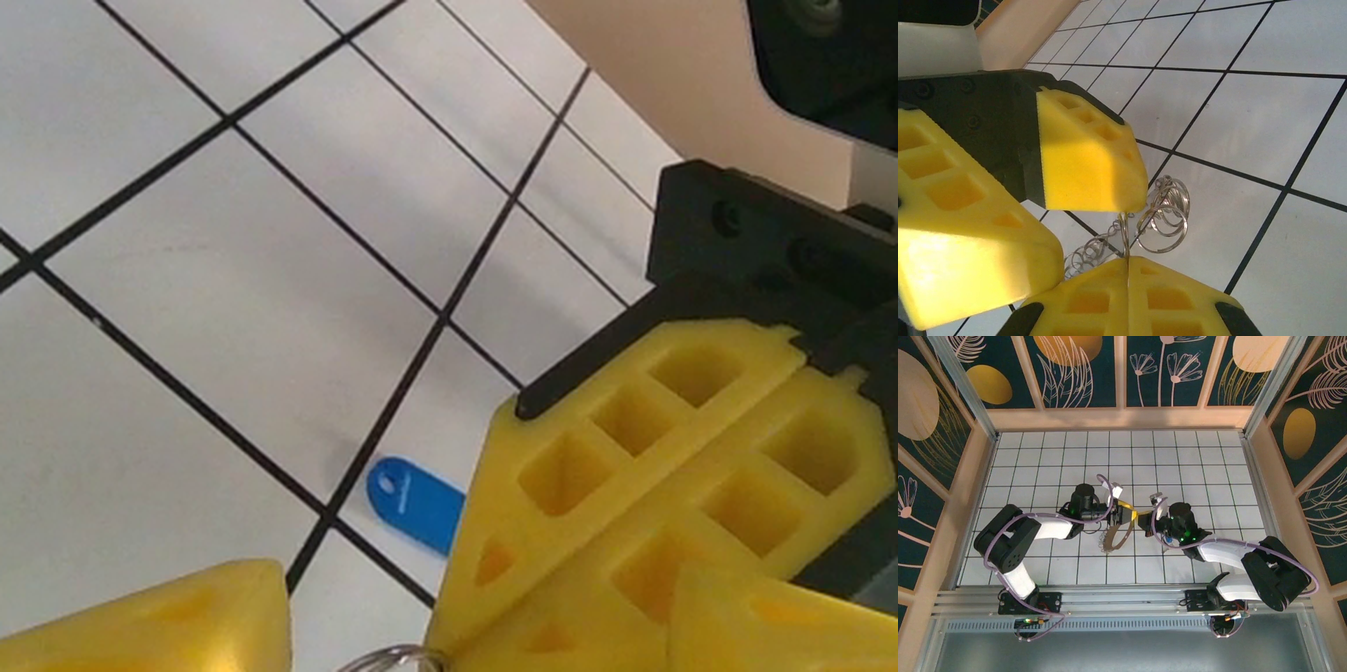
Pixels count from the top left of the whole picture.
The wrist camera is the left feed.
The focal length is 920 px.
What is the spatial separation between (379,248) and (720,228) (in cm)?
18.4

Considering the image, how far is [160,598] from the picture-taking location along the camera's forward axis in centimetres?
8.4

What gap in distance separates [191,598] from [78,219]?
0.620 feet

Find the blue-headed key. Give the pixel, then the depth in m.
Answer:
[411, 504], 0.265 m

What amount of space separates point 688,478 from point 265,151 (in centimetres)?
23.5

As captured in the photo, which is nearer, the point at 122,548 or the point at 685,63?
the point at 122,548

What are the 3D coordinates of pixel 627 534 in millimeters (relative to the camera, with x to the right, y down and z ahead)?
(21, 23, 110)

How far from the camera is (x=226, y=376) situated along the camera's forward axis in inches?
9.88

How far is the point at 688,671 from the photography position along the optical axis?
0.297 ft

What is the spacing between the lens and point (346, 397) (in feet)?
0.906

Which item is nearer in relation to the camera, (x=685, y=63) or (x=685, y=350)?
(x=685, y=350)

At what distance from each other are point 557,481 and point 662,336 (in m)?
0.026

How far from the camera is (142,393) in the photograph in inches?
9.12

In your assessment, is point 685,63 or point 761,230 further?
point 685,63

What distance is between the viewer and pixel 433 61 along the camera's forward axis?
426 mm

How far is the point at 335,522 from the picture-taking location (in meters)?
0.249

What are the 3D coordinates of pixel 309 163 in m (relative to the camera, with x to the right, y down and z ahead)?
(-0.050, -0.062, 0.325)

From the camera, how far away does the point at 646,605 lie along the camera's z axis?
10.9cm
